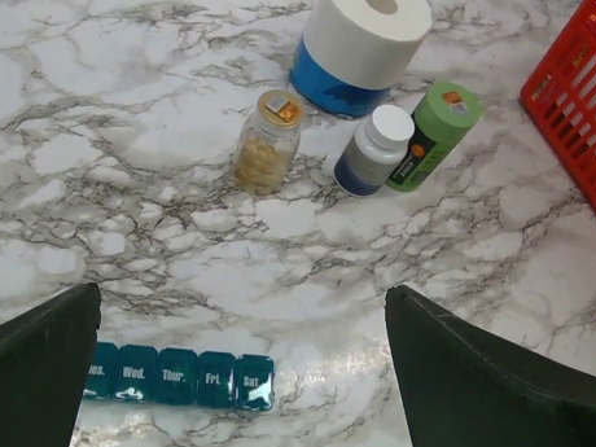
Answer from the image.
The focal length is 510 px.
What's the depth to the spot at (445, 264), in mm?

495 mm

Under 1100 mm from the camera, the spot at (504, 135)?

yes

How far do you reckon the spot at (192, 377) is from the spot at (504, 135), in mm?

450 mm

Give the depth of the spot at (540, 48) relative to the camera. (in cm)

70.2 cm

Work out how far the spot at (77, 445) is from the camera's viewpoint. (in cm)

33.8 cm

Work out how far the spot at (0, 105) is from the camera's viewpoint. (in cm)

44.3 cm

